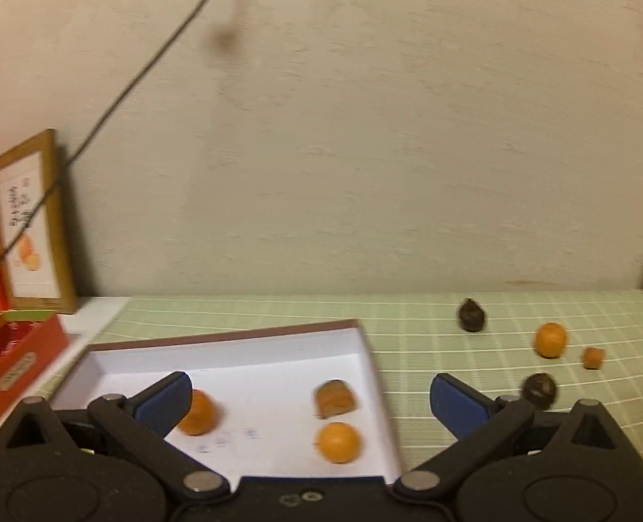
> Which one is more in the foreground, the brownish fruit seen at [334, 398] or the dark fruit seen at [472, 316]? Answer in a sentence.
Between the brownish fruit seen at [334, 398] and the dark fruit seen at [472, 316], the lens is nearest to the brownish fruit.
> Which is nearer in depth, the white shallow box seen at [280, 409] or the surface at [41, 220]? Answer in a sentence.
Of the surface at [41, 220] and the white shallow box seen at [280, 409], the one nearer the lens is the white shallow box seen at [280, 409].
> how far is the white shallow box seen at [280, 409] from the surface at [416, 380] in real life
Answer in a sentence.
The estimated distance from the white shallow box seen at [280, 409] to the surface at [416, 380] is 5.4 in.
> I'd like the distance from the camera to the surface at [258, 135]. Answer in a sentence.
The distance from the camera to the surface at [258, 135] is 19.7 in.
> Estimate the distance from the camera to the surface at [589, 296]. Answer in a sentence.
From the lens, the surface at [589, 296] is about 17.9 in away.
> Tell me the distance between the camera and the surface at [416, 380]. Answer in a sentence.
The estimated depth of the surface at [416, 380] from the camera is 13.7 in.
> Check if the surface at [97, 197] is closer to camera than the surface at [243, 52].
Nope
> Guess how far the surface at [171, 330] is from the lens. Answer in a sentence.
The surface at [171, 330] lies at roughly 18.7 in from the camera.
